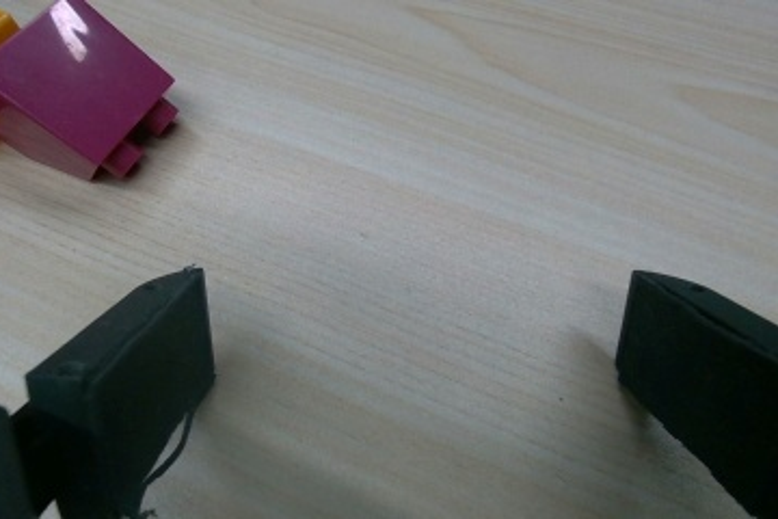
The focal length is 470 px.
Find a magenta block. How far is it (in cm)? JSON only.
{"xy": [70, 85], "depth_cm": 10.8}
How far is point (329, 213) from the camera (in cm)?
12.0
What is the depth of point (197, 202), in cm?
12.1
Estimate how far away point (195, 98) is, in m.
0.138
